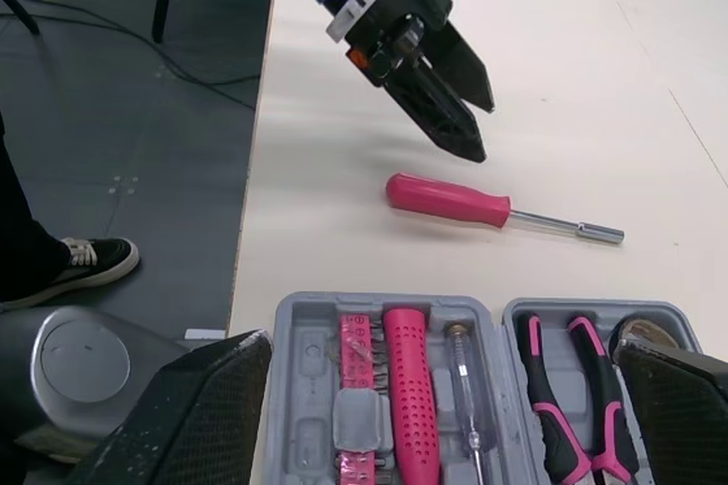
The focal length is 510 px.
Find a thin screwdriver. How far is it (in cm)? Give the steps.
Pixel: (412, 194)
Edge pixels: (386, 188), (622, 237)
Size in pixels = sqrt((622 - 386)^2 + (237 - 188)^2) = 241 px
Physical size: about 17.3 cm
Distance from the camera = focal length * physical size / size in pixels = 510 * 17.3 / 241 = 36.6 cm
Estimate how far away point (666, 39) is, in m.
0.569
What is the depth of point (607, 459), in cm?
24.9
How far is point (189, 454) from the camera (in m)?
0.066
